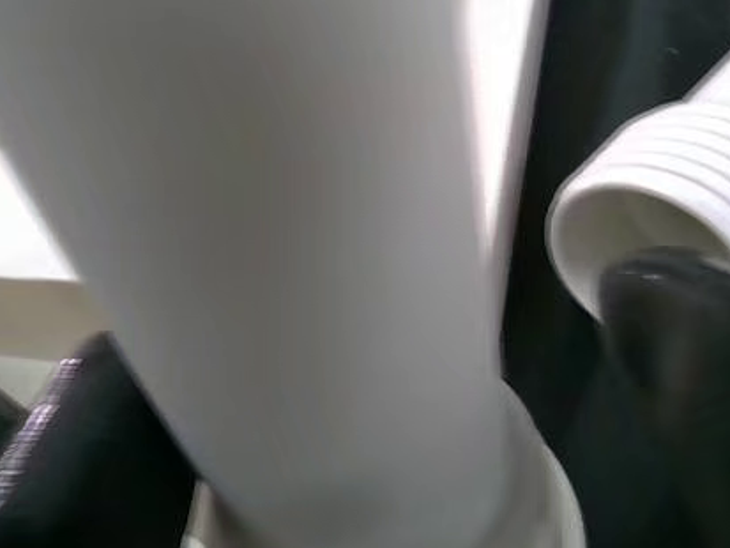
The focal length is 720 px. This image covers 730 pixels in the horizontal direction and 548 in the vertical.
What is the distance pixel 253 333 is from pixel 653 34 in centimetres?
27.1

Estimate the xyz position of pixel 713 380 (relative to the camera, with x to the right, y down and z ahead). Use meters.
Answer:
(0.034, 0.010, 0.071)

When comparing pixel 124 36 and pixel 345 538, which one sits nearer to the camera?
pixel 124 36

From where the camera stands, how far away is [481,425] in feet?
0.225

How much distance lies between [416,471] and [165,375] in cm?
2.4

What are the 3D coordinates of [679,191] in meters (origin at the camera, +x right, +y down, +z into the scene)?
(0.064, -0.017, 0.144)

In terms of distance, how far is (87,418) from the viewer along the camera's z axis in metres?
0.064

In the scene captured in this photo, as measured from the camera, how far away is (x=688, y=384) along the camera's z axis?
2.92 inches

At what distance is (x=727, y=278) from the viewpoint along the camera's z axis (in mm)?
79

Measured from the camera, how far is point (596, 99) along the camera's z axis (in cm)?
24.4

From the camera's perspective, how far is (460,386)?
0.208 feet

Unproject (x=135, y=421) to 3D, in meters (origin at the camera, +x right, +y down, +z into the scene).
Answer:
(-0.021, 0.014, 0.067)

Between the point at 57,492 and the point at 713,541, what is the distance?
2.43 inches

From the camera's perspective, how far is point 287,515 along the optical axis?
0.068 metres

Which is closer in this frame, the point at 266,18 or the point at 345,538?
the point at 266,18

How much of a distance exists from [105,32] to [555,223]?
5.15 inches

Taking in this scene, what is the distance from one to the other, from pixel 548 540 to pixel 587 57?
228 mm

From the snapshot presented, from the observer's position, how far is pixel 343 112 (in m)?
0.050

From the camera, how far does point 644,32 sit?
27.8cm
